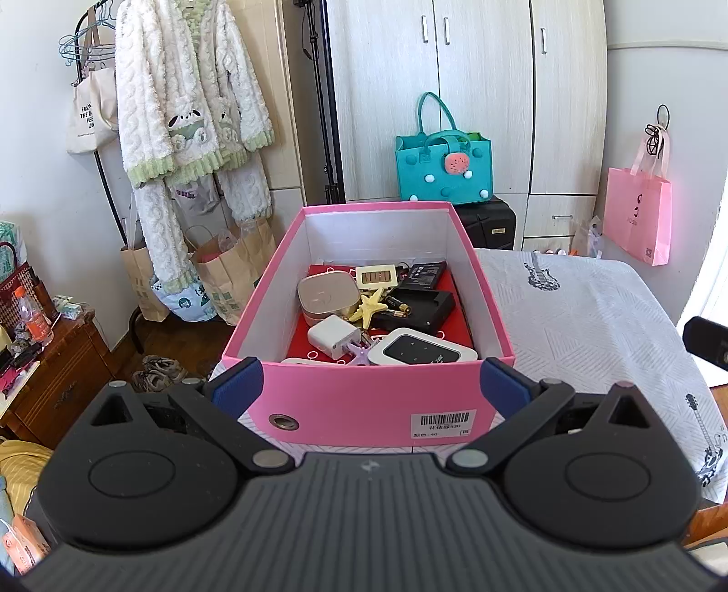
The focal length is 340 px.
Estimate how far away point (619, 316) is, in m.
0.380
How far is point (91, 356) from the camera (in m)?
0.738
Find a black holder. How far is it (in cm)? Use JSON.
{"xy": [423, 308], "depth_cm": 38.1}
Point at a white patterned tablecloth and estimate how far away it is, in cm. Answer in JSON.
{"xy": [591, 328], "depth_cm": 37.2}
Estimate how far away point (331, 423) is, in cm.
25.5
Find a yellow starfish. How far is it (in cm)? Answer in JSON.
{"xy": [370, 308], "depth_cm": 39.3}
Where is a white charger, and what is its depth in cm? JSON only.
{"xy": [334, 336], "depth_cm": 36.4}
